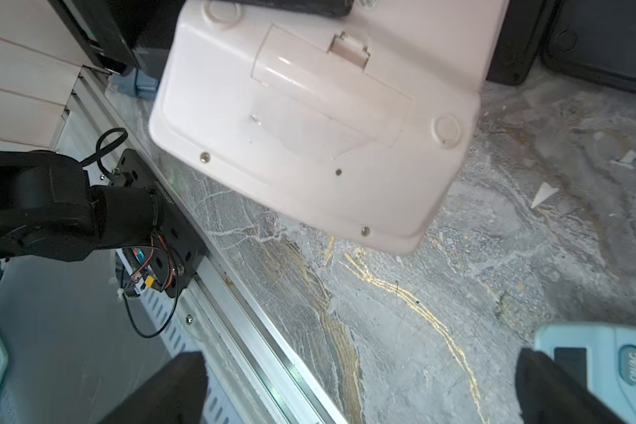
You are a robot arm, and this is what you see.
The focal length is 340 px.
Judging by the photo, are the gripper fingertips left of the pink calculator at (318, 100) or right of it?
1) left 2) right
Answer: 2
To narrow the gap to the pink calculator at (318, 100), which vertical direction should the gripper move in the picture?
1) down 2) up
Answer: 2
